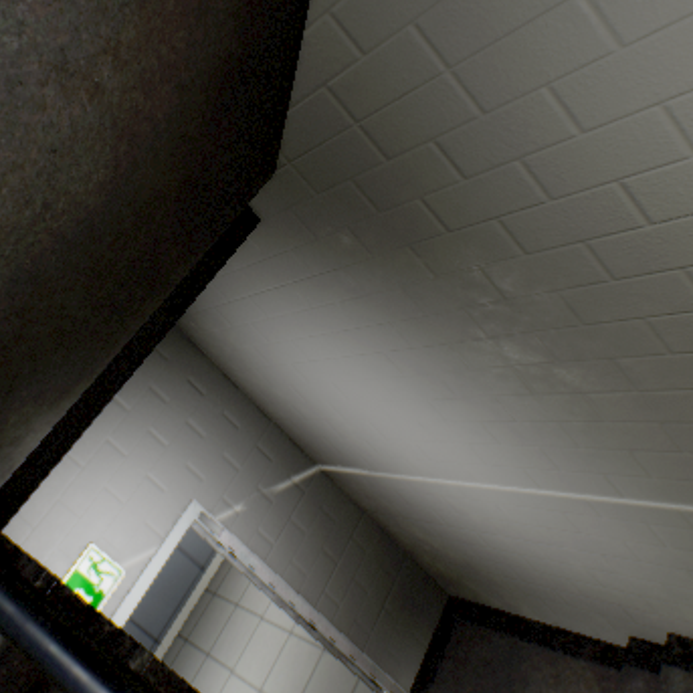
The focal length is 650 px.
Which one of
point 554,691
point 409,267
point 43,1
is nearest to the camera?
point 43,1

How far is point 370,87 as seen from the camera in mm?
1895

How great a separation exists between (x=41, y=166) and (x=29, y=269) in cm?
26

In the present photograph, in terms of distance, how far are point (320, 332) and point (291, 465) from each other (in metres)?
1.63

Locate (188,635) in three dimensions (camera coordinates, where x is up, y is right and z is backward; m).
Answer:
(-2.92, -1.69, -7.19)

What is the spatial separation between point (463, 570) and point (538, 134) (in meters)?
3.67

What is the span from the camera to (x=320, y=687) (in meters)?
5.60

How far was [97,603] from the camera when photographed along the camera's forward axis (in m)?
3.71

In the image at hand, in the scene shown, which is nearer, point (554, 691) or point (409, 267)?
point (409, 267)

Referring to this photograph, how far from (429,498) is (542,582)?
0.80 meters

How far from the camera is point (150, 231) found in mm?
1670

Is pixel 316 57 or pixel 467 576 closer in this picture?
pixel 316 57

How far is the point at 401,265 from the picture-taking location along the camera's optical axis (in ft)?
8.27

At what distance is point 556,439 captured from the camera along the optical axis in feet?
9.66

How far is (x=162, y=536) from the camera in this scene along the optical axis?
400 centimetres

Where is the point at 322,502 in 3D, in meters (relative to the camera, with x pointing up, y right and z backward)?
(-1.03, -0.20, -4.74)

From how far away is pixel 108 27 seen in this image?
99cm

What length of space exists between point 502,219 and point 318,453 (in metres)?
2.81

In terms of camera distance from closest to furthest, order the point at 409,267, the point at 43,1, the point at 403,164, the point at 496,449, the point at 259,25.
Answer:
the point at 43,1 → the point at 259,25 → the point at 403,164 → the point at 409,267 → the point at 496,449

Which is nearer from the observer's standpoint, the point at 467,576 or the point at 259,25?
the point at 259,25

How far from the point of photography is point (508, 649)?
15.7 feet

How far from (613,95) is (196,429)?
10.7 feet

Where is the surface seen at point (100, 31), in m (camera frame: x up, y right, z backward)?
(0.53, -0.42, -0.98)
